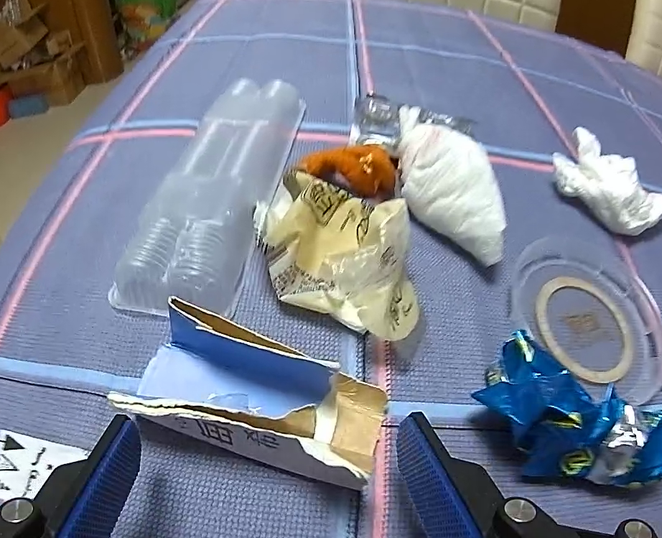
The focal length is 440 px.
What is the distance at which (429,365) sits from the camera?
15.8 centimetres

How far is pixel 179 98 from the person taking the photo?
0.276 meters

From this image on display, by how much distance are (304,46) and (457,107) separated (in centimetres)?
14.4

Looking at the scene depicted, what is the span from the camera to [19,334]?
5.88 inches

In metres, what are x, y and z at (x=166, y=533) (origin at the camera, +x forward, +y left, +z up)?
(0.110, 0.048, -0.080)

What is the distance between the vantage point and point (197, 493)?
0.120m

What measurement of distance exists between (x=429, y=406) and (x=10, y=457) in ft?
0.499

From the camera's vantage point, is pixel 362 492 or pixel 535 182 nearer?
pixel 362 492

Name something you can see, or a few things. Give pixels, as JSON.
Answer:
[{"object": "torn box", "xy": [249, 414]}]

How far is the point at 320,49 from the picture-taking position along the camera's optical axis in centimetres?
34.2

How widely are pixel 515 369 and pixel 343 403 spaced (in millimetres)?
63

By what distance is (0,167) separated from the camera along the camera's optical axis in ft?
4.814

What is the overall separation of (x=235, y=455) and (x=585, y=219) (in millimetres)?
221

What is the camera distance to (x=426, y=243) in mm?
199

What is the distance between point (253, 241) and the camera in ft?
0.622

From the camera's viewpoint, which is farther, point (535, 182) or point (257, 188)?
point (535, 182)

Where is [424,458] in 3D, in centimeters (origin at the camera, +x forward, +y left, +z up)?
(9.8, -2.4, -4.4)

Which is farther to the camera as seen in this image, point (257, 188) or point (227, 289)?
point (257, 188)
